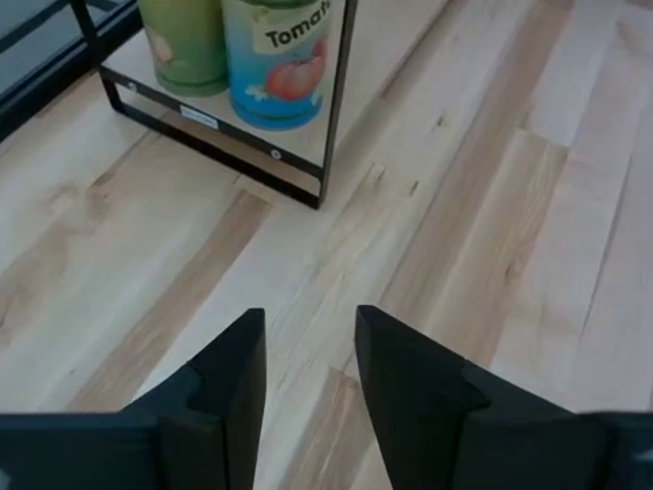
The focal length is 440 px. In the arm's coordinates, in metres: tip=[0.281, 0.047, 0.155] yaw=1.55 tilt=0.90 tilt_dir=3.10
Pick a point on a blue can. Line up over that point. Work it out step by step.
Blue can: at (276, 61)
Going straight down, the gripper lands at: (279, 437)
Gap right in the image ≈ -0.004 m
Gap up in the image ≈ 0.190 m
Image right, in the arm's axes = (cos(yaw), sin(yaw)) = (cos(1.55), sin(1.55)) = (0.021, 1.000)
Image up, in the arm's axes = (-sin(yaw), cos(yaw)) = (-1.000, 0.021)
Move = gap right * image right + gap up * image up = -0.004 * (0.021, 1.000) + 0.190 * (-1.000, 0.021) = (-0.190, 0.000) m
New position = tip + move = (0.281, 0.047) + (-0.190, 0.000) = (0.091, 0.047) m
Length of the move = sqrt((-0.190)^2 + 0.000^2) = 0.190 m
Lined up before the move (within 0.02 m)? 0.190 >= 0.02, so no
